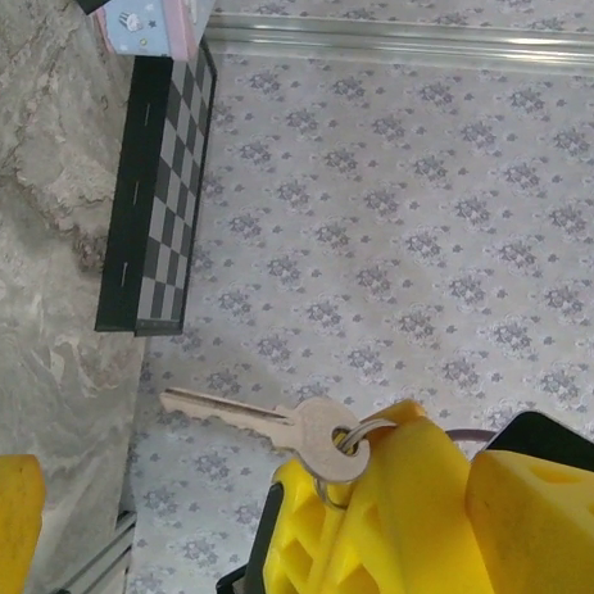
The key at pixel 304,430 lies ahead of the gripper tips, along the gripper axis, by 0.2 inches.
